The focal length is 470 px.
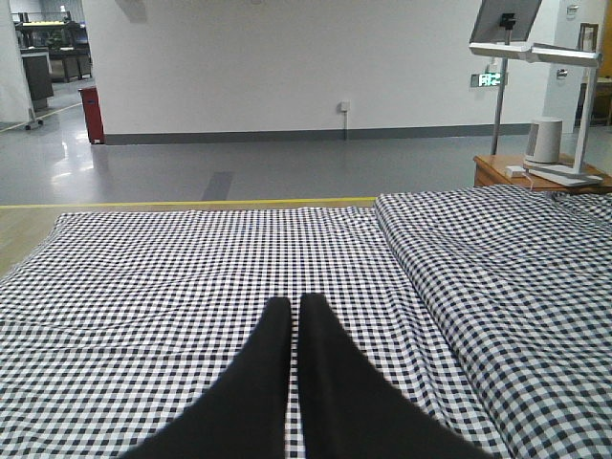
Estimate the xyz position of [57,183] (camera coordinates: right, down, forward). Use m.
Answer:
(-1.829, -0.214, 3.682)

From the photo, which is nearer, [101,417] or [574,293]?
[101,417]

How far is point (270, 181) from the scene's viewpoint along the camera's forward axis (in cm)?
360.8

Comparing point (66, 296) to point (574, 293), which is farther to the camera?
point (66, 296)

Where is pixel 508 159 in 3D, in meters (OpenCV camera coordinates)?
(0.917, -0.223, 2.059)

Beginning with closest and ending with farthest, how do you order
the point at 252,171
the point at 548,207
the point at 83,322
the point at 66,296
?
the point at 83,322
the point at 66,296
the point at 548,207
the point at 252,171

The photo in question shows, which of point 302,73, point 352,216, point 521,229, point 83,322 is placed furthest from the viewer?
point 302,73

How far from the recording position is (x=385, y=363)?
0.81 metres

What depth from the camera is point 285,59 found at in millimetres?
4594

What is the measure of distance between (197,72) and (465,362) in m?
4.32

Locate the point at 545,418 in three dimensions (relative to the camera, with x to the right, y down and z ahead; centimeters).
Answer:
(31.7, 26.3, 60.7)

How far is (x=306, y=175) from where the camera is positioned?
3.73m

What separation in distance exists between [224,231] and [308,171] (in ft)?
8.14

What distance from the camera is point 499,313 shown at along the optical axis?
82.5 centimetres

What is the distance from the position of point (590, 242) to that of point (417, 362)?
0.55 metres

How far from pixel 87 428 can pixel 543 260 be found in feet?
2.95

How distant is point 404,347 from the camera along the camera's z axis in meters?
0.85

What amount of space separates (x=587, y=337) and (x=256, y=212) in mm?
989

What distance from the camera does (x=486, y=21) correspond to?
7.072 ft

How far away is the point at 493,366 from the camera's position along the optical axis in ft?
2.36

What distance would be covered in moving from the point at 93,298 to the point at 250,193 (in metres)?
2.32

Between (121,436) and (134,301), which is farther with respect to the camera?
(134,301)

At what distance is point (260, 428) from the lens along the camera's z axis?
65mm
